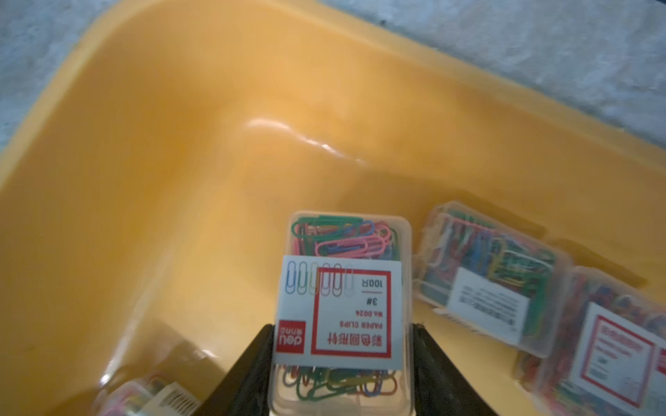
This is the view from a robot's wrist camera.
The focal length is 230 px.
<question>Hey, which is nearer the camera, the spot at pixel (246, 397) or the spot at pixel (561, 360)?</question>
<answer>the spot at pixel (246, 397)</answer>
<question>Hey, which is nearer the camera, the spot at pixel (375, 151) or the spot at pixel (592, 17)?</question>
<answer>the spot at pixel (375, 151)</answer>
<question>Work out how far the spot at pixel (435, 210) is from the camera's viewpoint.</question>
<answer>approx. 12.4 centimetres</answer>
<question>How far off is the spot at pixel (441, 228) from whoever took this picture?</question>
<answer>approx. 11.6 centimetres</answer>
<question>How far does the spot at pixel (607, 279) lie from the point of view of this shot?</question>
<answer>approx. 11.4 centimetres</answer>
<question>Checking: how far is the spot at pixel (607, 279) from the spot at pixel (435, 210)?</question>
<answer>approx. 8.7 centimetres</answer>
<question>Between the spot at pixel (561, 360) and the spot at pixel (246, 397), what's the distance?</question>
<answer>approx. 13.5 centimetres</answer>
